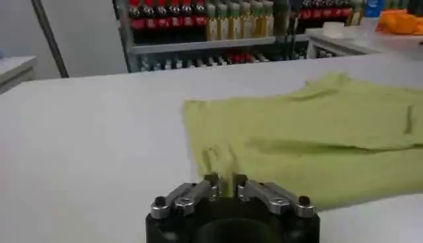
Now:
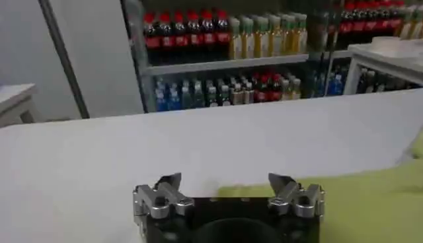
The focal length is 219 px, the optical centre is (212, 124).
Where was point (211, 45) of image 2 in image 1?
[190, 27]
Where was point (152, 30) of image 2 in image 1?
[137, 12]
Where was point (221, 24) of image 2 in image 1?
[199, 8]
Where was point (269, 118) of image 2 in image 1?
[227, 74]
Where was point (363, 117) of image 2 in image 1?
[291, 73]
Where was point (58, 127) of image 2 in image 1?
[70, 82]
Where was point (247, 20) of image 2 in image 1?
[222, 5]
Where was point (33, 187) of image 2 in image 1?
[65, 110]
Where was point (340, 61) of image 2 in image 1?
[300, 43]
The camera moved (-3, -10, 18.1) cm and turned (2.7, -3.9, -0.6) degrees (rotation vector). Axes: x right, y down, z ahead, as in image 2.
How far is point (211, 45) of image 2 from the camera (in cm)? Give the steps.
Same point in image 1: (190, 27)
Lens distortion: small
With the camera's turn undone = (190, 27) rotated by (-2.7, 3.9, 0.6) degrees = (206, 39)
Parallax in y = 39 - 45 = -6 px, too small to triangulate
Depth: about 113.6 cm
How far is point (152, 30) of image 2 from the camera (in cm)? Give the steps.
Same point in image 1: (137, 12)
Lens distortion: small
With the camera's turn undone = (137, 12) rotated by (-2.7, 3.9, 0.6) degrees = (156, 26)
Parallax in x = 156 - 152 = 4 px, too small to triangulate
Depth: about 107.3 cm
